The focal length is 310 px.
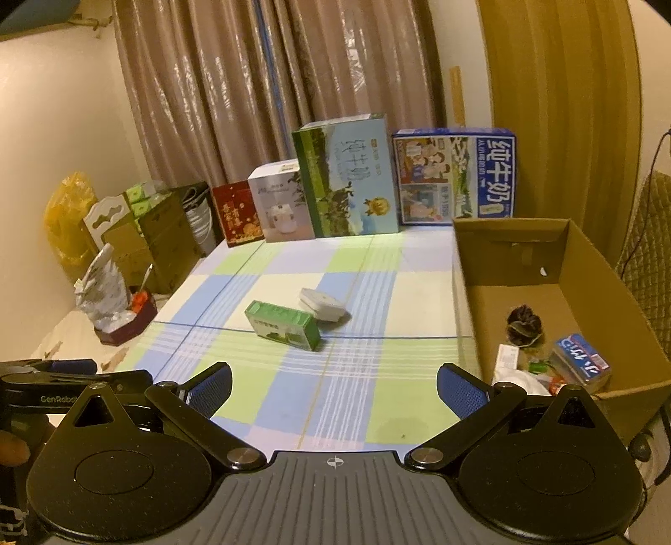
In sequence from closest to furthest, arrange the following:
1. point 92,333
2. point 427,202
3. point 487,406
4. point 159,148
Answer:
point 487,406 → point 427,202 → point 92,333 → point 159,148

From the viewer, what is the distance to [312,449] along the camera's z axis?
331 millimetres

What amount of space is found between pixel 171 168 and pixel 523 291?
2.06 metres

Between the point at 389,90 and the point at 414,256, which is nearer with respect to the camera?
the point at 414,256

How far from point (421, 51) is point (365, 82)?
1.053ft

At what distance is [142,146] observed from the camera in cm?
161.5

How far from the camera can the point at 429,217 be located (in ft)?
2.32

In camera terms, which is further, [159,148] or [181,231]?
[159,148]

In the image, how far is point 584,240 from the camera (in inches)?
13.79

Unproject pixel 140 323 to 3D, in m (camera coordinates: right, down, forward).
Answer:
(-0.746, 0.131, 1.041)

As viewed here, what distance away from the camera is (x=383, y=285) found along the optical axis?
1.863 feet

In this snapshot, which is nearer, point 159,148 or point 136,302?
point 136,302

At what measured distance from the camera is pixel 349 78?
49.52 inches

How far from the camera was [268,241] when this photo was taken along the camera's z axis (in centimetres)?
78.9

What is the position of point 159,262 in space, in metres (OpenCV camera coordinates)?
(-0.769, -0.122, 1.232)

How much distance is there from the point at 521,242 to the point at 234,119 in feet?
5.15

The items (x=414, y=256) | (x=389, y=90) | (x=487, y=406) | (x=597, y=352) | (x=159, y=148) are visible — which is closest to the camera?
(x=487, y=406)

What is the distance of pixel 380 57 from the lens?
46.99 inches

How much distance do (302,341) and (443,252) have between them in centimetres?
35.1

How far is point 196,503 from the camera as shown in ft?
0.13

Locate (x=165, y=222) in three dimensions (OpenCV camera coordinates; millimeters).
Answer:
(-784, -311, 1285)

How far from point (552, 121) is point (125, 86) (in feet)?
7.50

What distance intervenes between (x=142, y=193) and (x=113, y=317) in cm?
65.7
